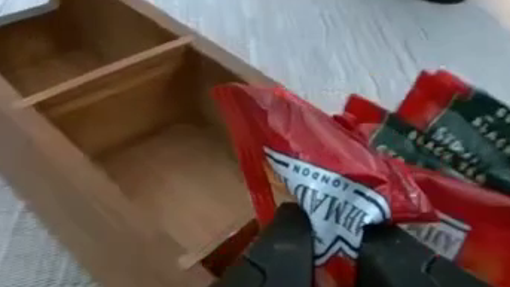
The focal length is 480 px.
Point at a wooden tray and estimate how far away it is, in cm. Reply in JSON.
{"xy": [73, 82], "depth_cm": 15.9}
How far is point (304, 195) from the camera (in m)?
0.094
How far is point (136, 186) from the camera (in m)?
0.180
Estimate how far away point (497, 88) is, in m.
0.285
